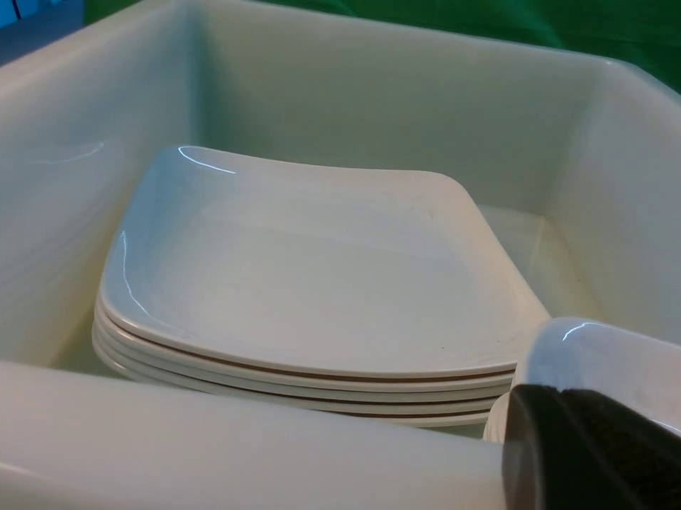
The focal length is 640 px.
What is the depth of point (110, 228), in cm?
40.0
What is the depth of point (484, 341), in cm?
34.2
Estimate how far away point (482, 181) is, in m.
0.57
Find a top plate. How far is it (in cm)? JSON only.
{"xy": [295, 268], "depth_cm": 39.0}
